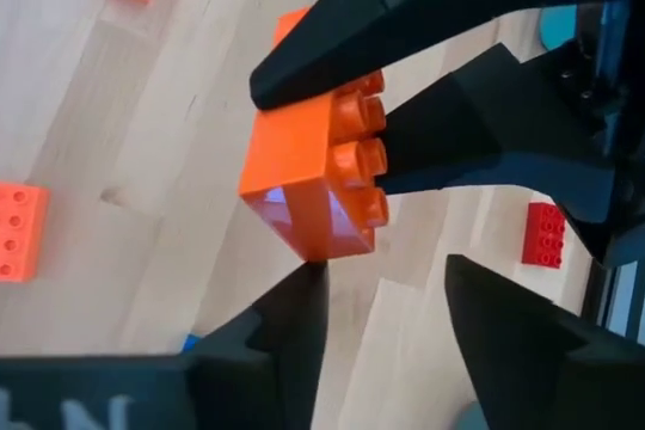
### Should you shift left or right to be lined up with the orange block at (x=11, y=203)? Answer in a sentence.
Relative to the gripper, the orange block at (x=11, y=203) is on the left.

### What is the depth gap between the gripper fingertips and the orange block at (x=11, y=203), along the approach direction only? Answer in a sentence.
In the pointing direction, the distance still to close between the jaws and the orange block at (x=11, y=203) is 14.4 cm.

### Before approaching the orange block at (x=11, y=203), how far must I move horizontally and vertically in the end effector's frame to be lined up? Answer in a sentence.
The in-plane displacement from the gripper axis to the orange block at (x=11, y=203) amounts to 23.1 cm left and 2.7 cm down.

